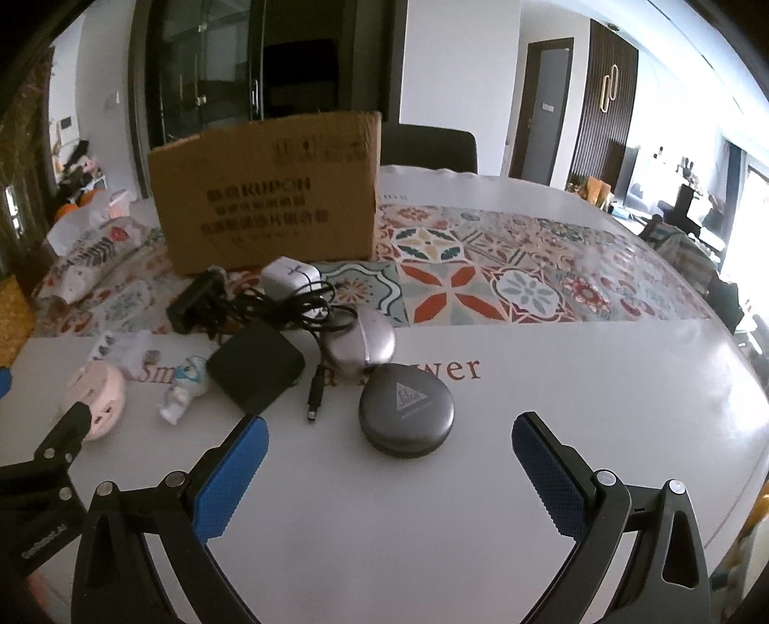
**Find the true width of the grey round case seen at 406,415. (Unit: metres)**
approximately 0.053 m

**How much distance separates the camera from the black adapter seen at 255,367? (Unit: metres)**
approximately 0.161 m

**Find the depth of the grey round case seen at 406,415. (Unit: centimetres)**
approximately 14.8 cm

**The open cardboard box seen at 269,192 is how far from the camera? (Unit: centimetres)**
approximately 22.4 cm

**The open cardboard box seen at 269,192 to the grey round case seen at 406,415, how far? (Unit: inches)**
approximately 8.4 in

